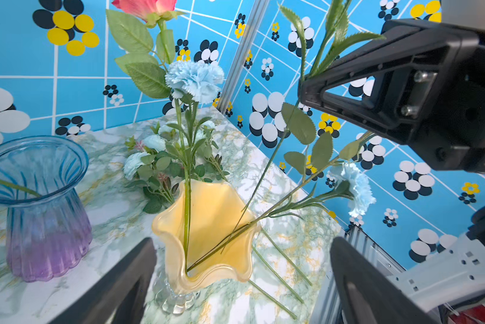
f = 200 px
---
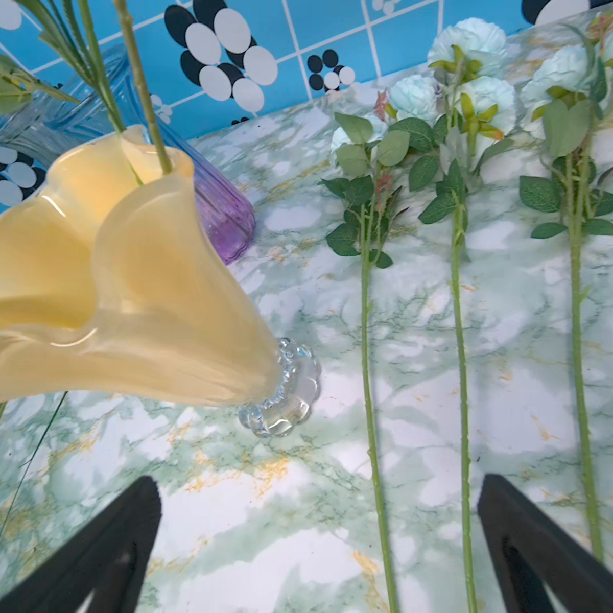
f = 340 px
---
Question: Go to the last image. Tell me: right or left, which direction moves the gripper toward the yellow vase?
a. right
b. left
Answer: b

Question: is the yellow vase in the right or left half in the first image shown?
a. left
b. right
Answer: a

